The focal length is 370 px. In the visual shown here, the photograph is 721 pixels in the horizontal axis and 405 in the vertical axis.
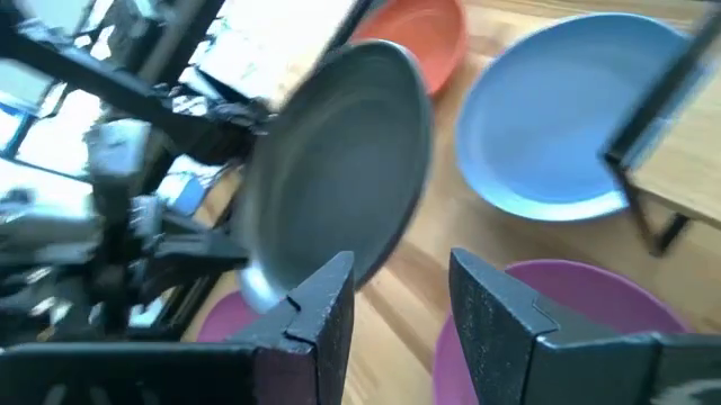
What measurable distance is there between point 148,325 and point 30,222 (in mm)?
486

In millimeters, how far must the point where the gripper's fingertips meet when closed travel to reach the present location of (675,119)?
158

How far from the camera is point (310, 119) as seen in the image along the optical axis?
11.64 inches

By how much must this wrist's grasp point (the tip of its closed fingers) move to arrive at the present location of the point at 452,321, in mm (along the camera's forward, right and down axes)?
(222, 66, 89)

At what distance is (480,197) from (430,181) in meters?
0.064

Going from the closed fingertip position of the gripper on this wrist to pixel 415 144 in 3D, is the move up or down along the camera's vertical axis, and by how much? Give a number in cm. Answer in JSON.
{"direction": "up", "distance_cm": 5.2}

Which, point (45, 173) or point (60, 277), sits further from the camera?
point (45, 173)

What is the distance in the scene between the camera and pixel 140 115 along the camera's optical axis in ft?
1.425

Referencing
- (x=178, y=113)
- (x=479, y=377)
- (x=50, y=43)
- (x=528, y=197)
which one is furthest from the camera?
(x=178, y=113)

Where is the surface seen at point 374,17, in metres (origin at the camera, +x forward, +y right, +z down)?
(0.527, 0.009, -0.269)

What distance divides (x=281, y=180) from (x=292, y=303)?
246 millimetres

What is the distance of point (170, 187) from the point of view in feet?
2.735

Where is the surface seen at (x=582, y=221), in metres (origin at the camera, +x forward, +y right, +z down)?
(0.283, 0.167, 0.014)

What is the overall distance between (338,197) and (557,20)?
32.0 cm

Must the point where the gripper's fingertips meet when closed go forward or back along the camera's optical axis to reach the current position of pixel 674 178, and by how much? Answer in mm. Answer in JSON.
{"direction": "forward", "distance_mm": 55}

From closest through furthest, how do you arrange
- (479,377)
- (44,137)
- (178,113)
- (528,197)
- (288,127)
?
(479,377) < (288,127) < (528,197) < (178,113) < (44,137)

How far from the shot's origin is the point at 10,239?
20.7 centimetres

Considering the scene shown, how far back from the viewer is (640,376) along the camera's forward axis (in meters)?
0.040

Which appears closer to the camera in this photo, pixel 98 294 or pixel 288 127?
pixel 98 294

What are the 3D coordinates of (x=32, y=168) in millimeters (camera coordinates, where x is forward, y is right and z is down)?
(2802, -2607, -271)

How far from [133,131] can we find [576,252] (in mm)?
340

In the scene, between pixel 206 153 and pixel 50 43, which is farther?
pixel 206 153

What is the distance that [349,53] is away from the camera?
0.839ft

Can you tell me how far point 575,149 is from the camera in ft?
1.084

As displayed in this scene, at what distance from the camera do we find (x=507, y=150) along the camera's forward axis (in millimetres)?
366

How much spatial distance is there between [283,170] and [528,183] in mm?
226

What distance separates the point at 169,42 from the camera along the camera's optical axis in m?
0.711
